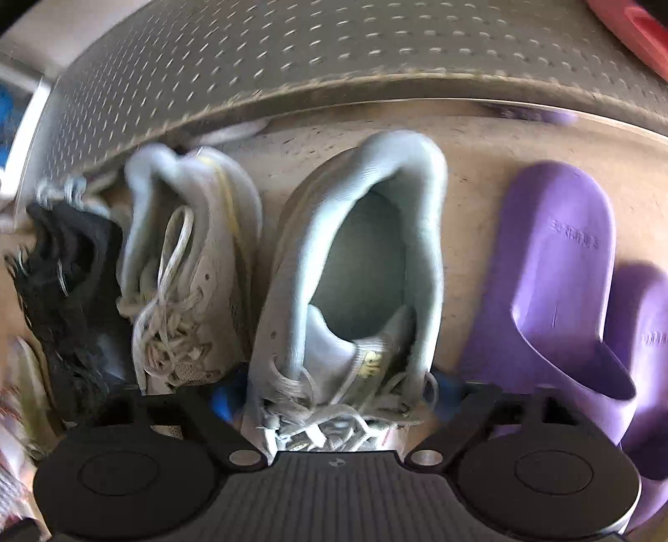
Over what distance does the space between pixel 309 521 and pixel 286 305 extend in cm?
6.6

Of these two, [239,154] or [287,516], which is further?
[239,154]

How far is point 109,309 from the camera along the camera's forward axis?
17.6 centimetres

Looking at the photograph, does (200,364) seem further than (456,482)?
Yes

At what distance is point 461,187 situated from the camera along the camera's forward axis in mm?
166

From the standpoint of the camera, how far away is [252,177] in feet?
0.634

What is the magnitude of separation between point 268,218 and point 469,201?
123 mm

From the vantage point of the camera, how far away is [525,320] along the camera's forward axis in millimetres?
152

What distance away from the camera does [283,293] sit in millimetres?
96

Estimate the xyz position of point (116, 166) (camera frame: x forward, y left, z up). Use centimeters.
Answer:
(19.6, 18.5, 10.3)

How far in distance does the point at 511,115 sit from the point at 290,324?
19.3 cm

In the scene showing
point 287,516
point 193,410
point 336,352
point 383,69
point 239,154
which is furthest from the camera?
point 239,154

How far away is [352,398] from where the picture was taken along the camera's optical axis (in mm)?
105

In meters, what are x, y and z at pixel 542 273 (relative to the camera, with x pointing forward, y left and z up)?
(0.150, -0.118, 0.009)

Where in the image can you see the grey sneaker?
(355,284)

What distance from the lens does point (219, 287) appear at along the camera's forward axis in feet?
0.490

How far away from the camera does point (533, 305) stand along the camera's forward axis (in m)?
0.151
